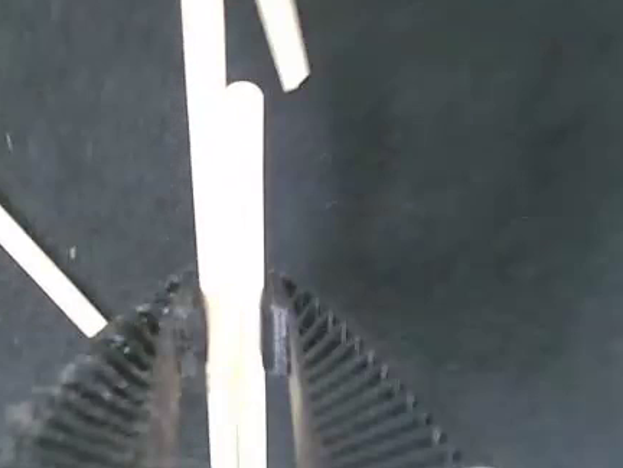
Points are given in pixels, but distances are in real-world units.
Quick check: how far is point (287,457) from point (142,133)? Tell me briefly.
Straight-line distance, point (287,457) to point (142,133): 100 mm.
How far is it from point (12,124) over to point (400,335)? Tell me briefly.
The estimated distance from point (400,335) to point (12,124) is 122 mm.
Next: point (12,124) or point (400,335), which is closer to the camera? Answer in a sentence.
Between point (12,124) and point (400,335), the one more in the foreground is point (12,124).
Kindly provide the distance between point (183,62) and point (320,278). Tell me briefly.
The estimated distance from point (320,278) to point (183,62) is 70 mm.
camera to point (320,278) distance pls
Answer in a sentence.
From where the picture was taken, point (320,278) is about 187 mm away.
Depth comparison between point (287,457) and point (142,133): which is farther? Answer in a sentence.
Comparing point (142,133) and point (287,457), the more distant object is point (287,457).
